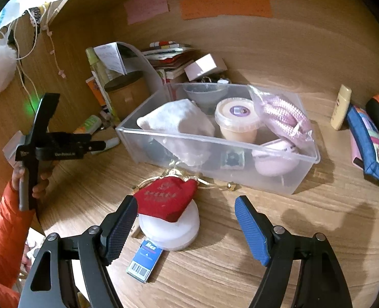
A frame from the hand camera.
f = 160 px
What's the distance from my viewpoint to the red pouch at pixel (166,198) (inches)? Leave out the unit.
6.1
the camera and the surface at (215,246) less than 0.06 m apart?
No
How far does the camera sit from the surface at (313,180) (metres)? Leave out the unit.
0.177
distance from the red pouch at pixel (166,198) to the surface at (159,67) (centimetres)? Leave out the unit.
26.8
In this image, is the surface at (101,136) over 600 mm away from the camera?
No
